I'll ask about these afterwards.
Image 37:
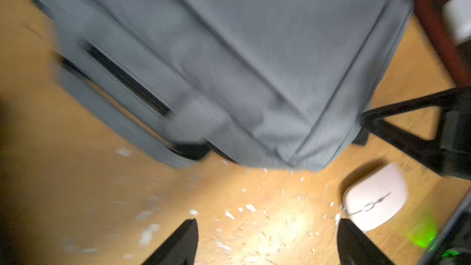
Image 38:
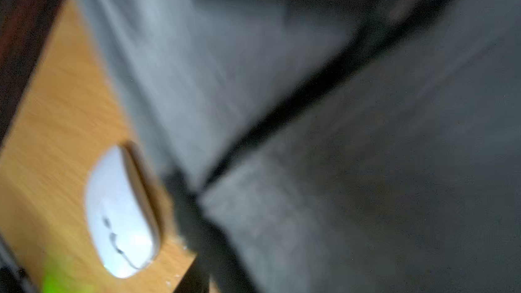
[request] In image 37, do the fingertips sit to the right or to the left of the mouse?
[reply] left
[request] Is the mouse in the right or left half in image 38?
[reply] left
